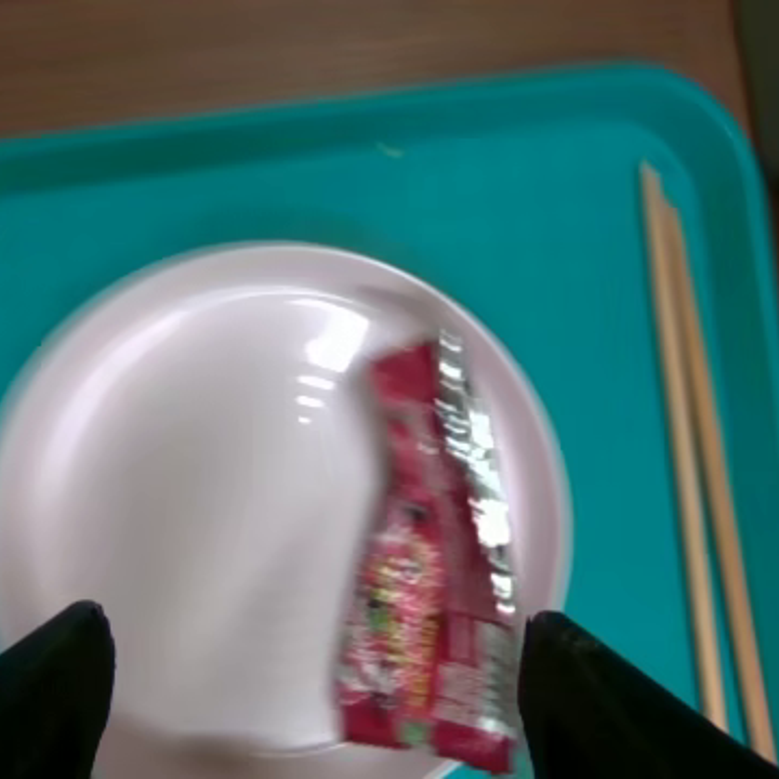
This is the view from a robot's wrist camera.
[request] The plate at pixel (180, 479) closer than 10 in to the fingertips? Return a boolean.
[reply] true
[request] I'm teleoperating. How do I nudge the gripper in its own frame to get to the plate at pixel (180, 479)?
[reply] 1.8 in left, 2.3 in down, 5.1 in forward
